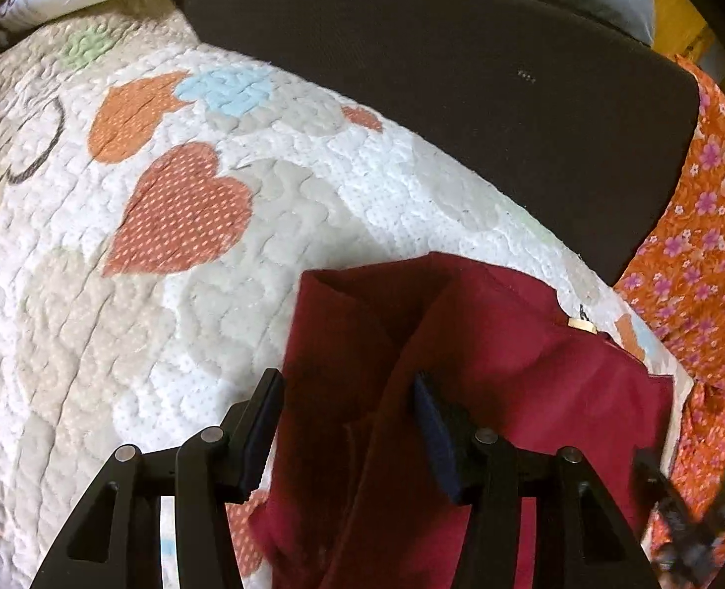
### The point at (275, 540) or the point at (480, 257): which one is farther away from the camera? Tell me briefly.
The farther one is the point at (480, 257).

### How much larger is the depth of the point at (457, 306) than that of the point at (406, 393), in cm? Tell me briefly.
The gap is 2.3 cm.

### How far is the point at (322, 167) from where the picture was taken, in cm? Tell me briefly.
Around 18.7 cm.

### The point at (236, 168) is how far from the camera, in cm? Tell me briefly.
I'd say 16.7 cm.

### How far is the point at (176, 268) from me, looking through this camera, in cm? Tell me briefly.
It's about 14.0 cm away.

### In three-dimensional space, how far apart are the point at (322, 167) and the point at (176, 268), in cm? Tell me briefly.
About 11.0 cm apart.

